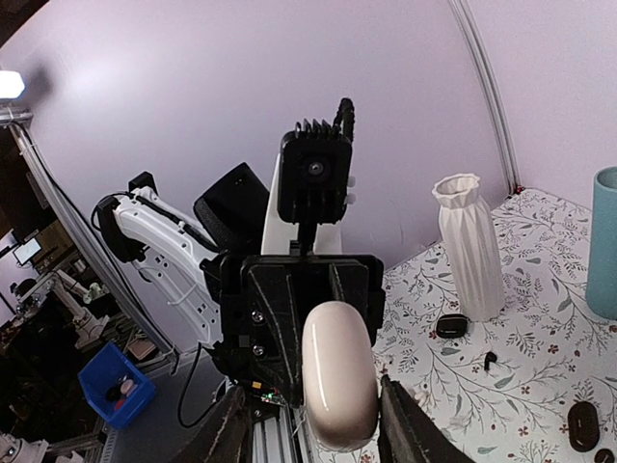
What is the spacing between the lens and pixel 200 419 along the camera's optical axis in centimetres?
56.3

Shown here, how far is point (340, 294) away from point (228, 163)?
0.557 m

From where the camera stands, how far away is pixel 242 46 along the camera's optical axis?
0.582m

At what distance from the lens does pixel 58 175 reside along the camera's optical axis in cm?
59.1

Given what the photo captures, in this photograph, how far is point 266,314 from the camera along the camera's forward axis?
0.151 m

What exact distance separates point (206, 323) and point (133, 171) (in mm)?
373

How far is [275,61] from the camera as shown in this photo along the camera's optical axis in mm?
604

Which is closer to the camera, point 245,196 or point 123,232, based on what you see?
point 245,196

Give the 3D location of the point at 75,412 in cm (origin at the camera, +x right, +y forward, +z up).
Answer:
(-215.8, 217.1, -168.2)

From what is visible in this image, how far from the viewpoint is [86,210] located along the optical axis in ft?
2.074

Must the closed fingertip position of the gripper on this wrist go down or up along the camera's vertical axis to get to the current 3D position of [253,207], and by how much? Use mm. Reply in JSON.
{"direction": "up", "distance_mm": 70}

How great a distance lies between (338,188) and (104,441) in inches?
33.98

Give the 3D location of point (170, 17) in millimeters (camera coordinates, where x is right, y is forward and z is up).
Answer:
(-283, 531, 430)

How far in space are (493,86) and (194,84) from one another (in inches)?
27.13

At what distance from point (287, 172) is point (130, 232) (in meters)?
0.319

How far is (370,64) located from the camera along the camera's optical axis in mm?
636

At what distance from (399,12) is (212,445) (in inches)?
31.03

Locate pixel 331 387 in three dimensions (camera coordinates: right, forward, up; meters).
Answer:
(0.006, 0.088, -0.046)

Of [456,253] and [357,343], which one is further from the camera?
[456,253]

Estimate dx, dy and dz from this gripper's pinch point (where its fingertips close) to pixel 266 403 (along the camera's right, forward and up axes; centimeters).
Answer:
(-7.9, 43.7, -25.9)

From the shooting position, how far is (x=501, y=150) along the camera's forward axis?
2.463 ft

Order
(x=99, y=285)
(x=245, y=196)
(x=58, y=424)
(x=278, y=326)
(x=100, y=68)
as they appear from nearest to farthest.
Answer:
(x=278, y=326), (x=245, y=196), (x=100, y=68), (x=99, y=285), (x=58, y=424)

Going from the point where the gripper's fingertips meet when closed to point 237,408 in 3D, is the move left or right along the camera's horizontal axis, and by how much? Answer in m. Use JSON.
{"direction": "left", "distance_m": 0.021}

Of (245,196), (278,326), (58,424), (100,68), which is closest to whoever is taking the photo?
(278,326)

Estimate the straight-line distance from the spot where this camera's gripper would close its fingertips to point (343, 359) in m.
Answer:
0.016

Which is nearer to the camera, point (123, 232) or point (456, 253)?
point (123, 232)

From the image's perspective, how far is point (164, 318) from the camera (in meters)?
0.757
